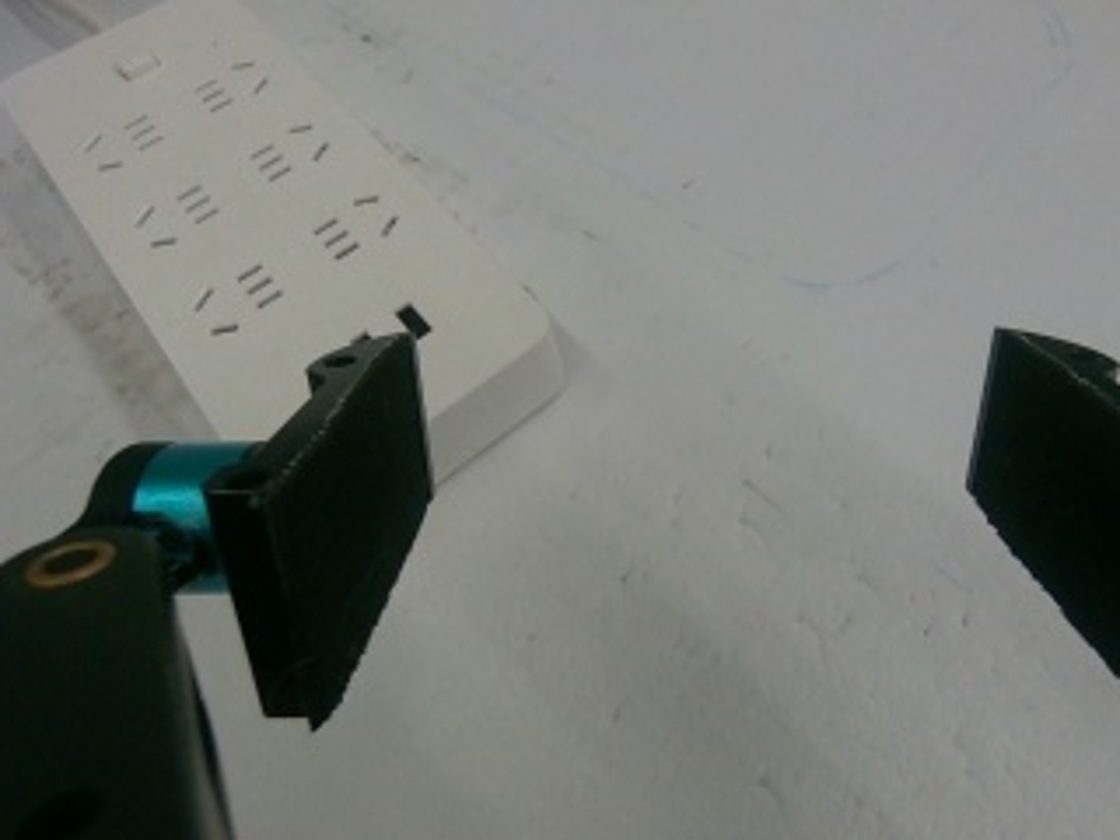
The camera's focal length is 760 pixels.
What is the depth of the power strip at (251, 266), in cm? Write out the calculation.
Real size ≈ 8.8 cm
Edges: (167, 351), (375, 143)
Size in pixels = √((375 - 167)² + (351 - 143)²) = 294 px
Depth = focal length × real size / size in pixels = 760 × 8.8 / 294 = 22.7 cm
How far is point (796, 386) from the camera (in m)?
0.225
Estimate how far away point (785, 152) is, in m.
0.269
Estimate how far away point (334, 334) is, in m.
0.205
